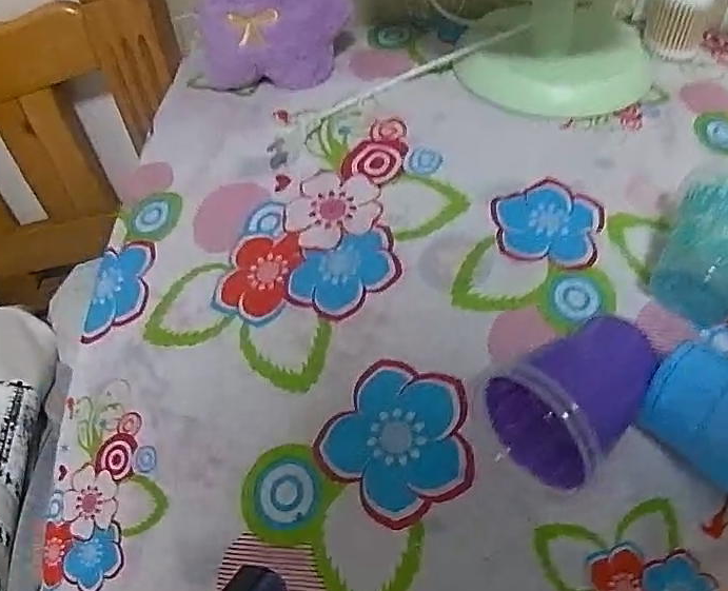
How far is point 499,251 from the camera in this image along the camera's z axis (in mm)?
411

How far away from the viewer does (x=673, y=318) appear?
362 millimetres

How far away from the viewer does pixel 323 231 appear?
44.3 cm

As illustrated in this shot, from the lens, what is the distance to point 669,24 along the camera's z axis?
1.675 ft

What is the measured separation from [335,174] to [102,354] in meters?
0.208

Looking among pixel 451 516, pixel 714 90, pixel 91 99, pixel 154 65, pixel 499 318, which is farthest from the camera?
pixel 91 99

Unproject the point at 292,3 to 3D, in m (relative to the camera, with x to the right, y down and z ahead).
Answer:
(-0.071, -0.238, 0.496)

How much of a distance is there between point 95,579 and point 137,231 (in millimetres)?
252

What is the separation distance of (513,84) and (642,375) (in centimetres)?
29.8

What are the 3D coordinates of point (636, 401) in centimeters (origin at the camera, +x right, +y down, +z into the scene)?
(13.1, 5.1, 28.9)

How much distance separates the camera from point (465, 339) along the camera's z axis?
0.375m

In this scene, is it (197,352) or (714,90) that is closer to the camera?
(197,352)

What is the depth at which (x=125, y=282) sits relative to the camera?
1.459 ft

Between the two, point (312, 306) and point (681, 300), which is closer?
point (681, 300)

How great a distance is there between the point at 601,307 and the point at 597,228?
2.68 inches

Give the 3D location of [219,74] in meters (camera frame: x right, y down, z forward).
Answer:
(-0.137, -0.197, 0.550)

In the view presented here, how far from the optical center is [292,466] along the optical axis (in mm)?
343

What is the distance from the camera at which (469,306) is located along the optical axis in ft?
1.274

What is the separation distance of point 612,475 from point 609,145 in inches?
10.58

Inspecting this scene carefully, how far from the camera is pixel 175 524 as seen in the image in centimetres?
33.3

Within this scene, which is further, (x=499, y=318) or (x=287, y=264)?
(x=287, y=264)

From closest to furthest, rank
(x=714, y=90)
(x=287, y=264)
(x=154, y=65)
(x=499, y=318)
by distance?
(x=499, y=318) < (x=287, y=264) < (x=714, y=90) < (x=154, y=65)

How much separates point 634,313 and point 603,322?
71mm
